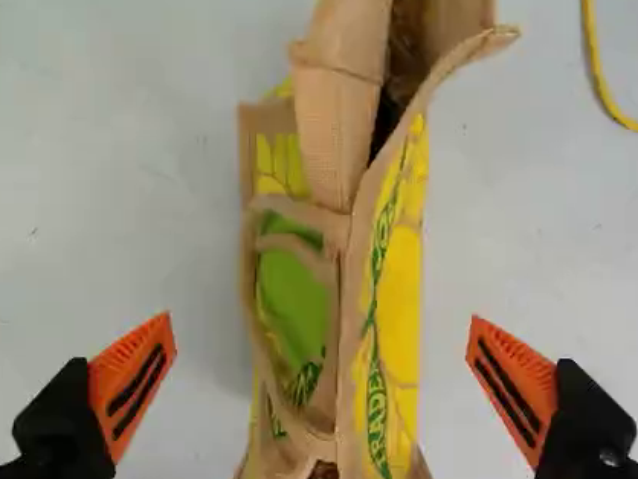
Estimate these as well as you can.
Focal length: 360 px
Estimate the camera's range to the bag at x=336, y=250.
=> 21.7 cm.
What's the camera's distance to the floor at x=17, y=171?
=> 47.6 cm.
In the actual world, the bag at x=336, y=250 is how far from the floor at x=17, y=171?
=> 49.0 cm.
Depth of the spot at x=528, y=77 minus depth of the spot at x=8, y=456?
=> -10.0 cm.
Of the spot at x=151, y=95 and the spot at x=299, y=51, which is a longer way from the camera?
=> The spot at x=151, y=95.
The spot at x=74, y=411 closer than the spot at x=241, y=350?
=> Yes.
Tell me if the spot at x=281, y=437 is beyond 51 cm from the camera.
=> No.
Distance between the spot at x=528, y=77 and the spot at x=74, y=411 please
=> 55.0 cm.
